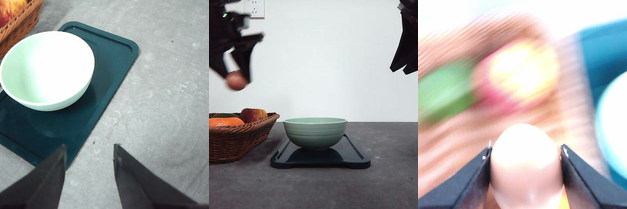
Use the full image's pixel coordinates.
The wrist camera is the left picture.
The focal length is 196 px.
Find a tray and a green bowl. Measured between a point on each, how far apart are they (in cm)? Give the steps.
Tray: pixel (111, 65), depth ≈ 34.2 cm
Green bowl: pixel (47, 70), depth ≈ 32.6 cm
Offset across the image ≈ 10.9 cm
Depth offset = 34.2 - 32.6 = 1.6 cm
Total distance = sqrt(offset across the image^2 + depth offset^2) = sqrt(10.9^2 + 1.6^2) = 11.0 cm
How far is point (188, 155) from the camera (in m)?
0.264
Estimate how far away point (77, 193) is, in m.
0.251
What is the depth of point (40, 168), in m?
0.092
